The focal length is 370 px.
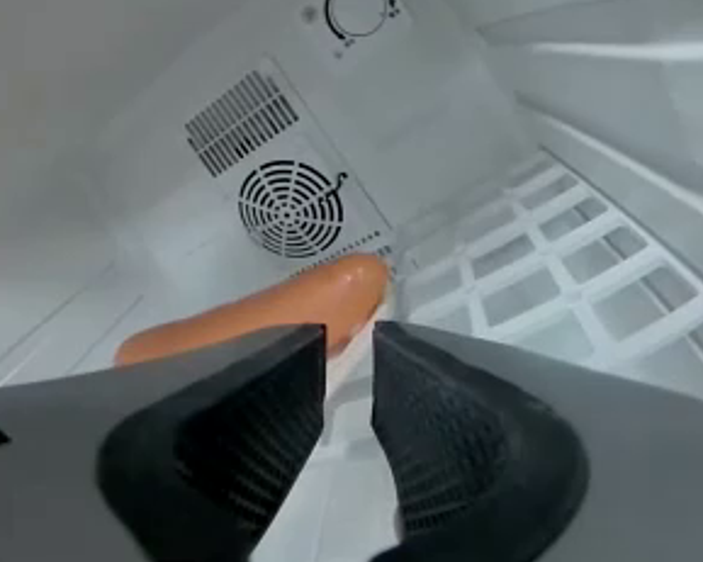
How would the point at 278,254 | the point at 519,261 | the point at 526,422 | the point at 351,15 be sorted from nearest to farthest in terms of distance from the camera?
1. the point at 526,422
2. the point at 519,261
3. the point at 351,15
4. the point at 278,254

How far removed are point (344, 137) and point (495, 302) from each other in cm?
15.3

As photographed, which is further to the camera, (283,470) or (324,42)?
(324,42)

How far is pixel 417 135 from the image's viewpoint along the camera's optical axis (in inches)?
9.00

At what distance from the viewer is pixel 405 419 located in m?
0.109

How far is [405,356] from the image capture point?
101mm

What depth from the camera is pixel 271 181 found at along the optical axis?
25.8 centimetres

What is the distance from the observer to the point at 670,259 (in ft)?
0.337

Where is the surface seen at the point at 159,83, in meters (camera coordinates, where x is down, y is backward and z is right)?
(-0.139, -0.231, -0.150)

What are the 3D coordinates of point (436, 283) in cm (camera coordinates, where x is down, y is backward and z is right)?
(0.2, -18.1, 4.1)

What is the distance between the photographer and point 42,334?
24.3 cm

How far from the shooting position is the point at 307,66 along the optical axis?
21.1 cm

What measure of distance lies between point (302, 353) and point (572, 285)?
0.096 m

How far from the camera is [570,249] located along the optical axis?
138mm

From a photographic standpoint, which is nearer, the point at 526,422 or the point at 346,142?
the point at 526,422

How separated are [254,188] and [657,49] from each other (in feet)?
0.834

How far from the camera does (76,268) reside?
11.05 inches

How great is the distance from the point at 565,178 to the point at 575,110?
60mm

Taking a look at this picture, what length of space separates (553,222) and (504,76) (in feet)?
0.305

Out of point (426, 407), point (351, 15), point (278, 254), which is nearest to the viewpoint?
point (426, 407)

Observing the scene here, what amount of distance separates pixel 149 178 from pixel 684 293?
348 millimetres

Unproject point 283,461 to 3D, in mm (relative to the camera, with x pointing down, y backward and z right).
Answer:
(52, -107, -19)
